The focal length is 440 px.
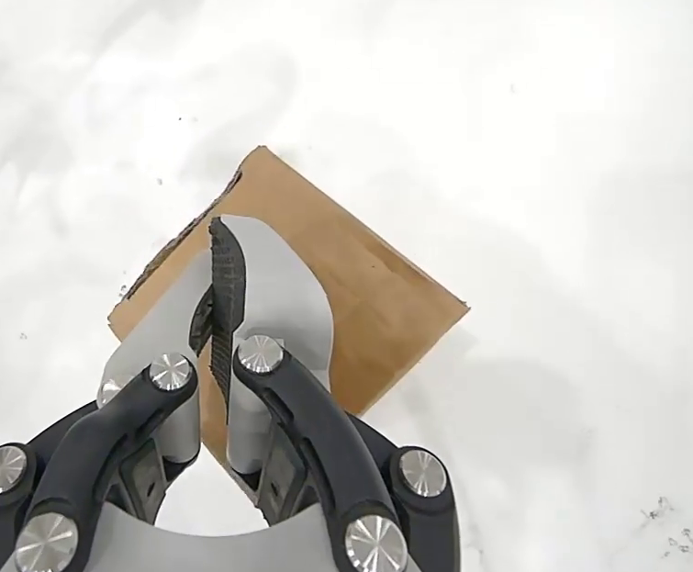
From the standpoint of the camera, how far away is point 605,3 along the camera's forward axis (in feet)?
0.69

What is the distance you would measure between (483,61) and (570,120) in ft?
0.16

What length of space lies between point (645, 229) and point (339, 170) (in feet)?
0.42

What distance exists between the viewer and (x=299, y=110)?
0.23 metres

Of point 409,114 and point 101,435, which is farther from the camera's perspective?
point 409,114

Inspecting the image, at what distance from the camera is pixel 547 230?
20.3 centimetres

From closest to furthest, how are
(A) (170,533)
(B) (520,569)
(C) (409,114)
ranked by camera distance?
(A) (170,533), (B) (520,569), (C) (409,114)

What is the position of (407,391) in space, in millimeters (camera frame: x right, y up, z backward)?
(24, -46, -202)

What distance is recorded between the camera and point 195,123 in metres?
0.23

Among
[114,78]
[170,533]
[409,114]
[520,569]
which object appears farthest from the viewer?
[114,78]

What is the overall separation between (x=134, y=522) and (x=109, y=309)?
0.646ft

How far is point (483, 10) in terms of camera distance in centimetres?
21.9

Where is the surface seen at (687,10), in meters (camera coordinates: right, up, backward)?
(0.151, 0.120, -0.206)

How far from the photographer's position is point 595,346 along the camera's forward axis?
0.643 ft

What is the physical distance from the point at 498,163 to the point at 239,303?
6.04 inches

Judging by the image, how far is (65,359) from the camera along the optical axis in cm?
22.6

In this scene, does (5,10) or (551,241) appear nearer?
(551,241)

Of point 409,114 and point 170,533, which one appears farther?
point 409,114

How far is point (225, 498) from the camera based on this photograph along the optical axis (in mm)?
206

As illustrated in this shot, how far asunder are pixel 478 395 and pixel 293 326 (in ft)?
0.42

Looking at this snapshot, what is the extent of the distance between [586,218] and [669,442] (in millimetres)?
89

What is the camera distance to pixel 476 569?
0.19 m

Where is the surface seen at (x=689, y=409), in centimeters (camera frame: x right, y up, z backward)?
(12.5, -4.6, -18.9)
